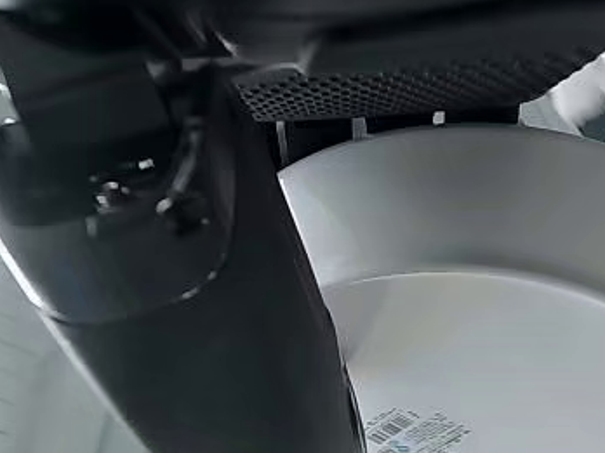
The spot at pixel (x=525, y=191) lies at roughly 4 in from the camera.
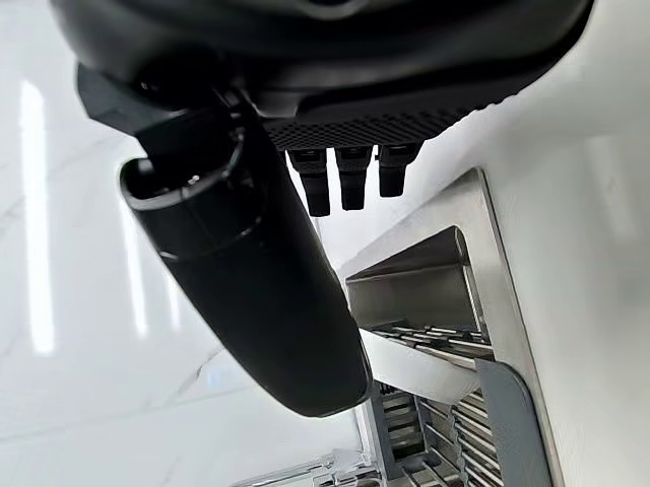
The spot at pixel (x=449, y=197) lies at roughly 6 in from the camera.
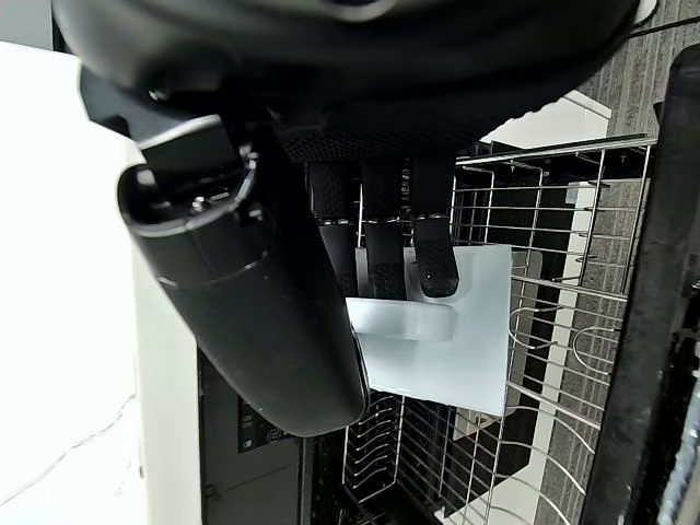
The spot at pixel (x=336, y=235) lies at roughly 6 in from the camera.
